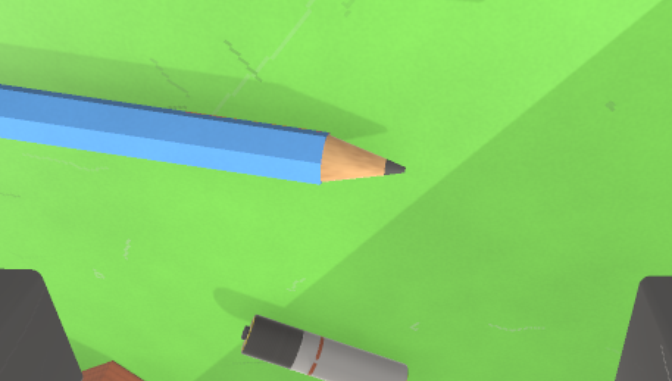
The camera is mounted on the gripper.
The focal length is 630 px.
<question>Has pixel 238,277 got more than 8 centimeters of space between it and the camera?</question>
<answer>Yes.</answer>
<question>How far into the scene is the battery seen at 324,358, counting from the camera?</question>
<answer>16.8 centimeters.</answer>
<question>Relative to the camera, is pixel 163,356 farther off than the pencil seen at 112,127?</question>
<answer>Yes.</answer>
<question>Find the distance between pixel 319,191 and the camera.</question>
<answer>13.7 centimeters.</answer>
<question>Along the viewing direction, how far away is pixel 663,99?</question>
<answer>10.4 centimeters.</answer>
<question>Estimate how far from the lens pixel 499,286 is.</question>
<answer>14.7 centimeters.</answer>
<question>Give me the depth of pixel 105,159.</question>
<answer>14.2 centimeters.</answer>
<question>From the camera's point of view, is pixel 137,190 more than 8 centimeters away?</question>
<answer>Yes.</answer>
